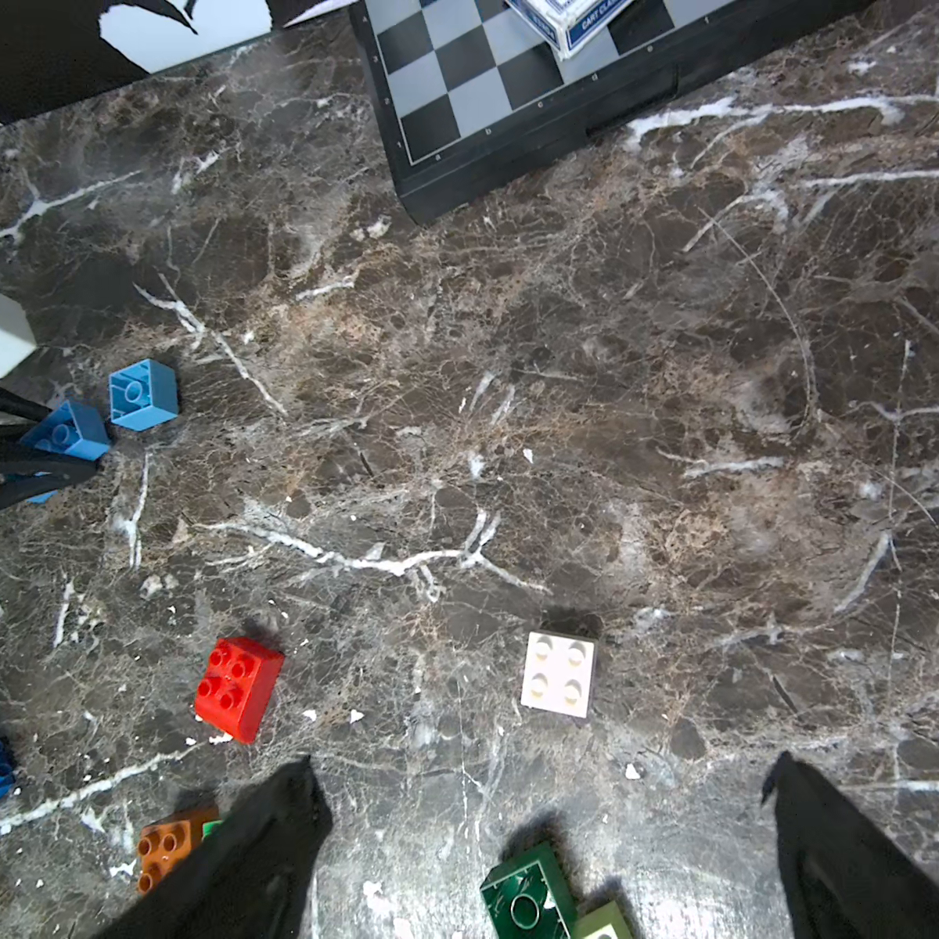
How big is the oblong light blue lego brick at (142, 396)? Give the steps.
True size ~ 4.2 cm
Opposite edges: (140, 361), (145, 429)
Size in the image = sqrt((145 - 140)**2 + (429 - 361)**2) = 68 px
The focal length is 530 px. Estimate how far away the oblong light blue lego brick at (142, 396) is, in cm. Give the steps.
Distance = focal length * true size / size in the image = 530 * 4.2 / 68 = 32.7 cm
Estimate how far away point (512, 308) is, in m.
0.310
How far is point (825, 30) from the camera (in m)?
0.295
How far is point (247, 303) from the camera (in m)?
0.355
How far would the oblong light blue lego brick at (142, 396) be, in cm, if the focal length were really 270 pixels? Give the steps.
Distance = focal length * true size / size in the image = 270 * 4.2 / 68 = 16.7 cm
